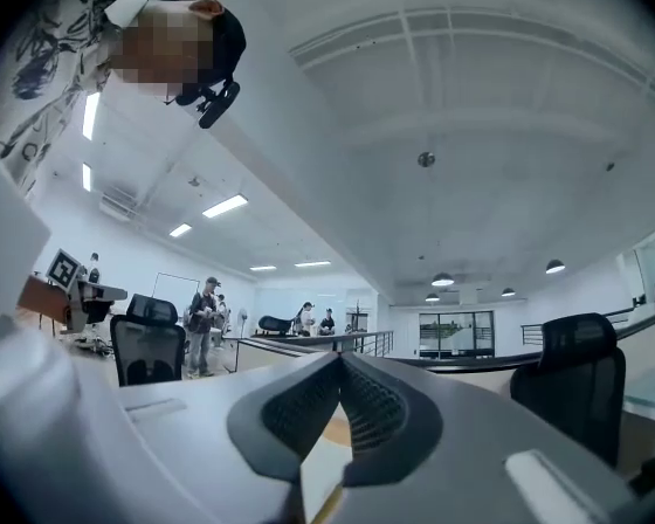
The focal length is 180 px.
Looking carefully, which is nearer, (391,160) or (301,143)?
(301,143)

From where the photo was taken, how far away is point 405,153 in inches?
90.51

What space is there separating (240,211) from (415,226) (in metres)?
4.415

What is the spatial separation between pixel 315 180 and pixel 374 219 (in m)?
2.542

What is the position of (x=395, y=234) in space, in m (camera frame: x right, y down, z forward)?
(1.814, -0.743, 4.457)

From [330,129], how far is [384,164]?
1.044 meters

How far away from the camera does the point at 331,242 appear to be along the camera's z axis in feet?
7.509

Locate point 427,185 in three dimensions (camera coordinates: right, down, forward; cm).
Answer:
(179.2, -141.2, 277.4)

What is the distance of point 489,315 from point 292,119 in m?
8.070

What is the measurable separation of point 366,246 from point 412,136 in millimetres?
1960

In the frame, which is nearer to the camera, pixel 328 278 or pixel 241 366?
pixel 241 366

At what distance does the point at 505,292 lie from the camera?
14.182ft

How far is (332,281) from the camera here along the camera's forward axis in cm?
591.3

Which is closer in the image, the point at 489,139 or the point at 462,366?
the point at 462,366

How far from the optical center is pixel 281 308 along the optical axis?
20.343 ft

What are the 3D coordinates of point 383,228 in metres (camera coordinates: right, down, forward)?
(1.395, -0.851, 4.279)

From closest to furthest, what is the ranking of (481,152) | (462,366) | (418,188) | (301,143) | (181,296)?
(462,366) → (301,143) → (481,152) → (418,188) → (181,296)

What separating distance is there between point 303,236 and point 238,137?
14.401ft

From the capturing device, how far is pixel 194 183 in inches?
88.27

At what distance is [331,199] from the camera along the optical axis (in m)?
1.967

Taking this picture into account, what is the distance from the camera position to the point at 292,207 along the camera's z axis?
1632 millimetres

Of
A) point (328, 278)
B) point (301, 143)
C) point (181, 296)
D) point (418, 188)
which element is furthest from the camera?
point (328, 278)

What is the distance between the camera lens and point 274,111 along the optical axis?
1113mm
